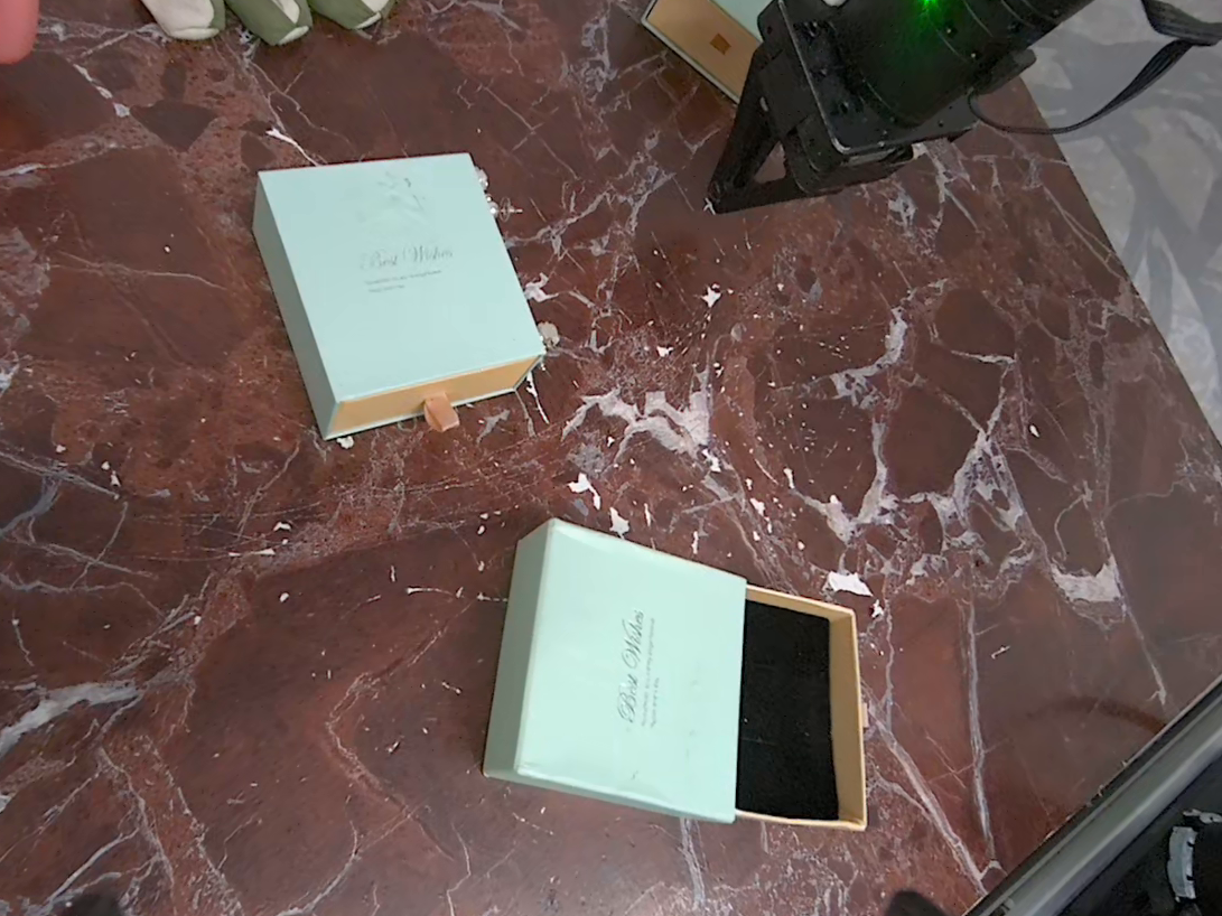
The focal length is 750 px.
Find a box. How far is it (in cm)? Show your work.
Pixel: (680, 695)
Edges: (664, 812), (715, 569)
Apparent span = √((715 − 664)² + (812 − 569)²) = 248 px
True span ≈ 9.3 cm
Depth = focal length × true span ÷ apparent span = 750 × 9.3 ÷ 248 = 28.1 cm
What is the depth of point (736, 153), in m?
0.376
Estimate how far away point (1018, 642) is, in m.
0.421
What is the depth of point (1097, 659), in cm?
44.0
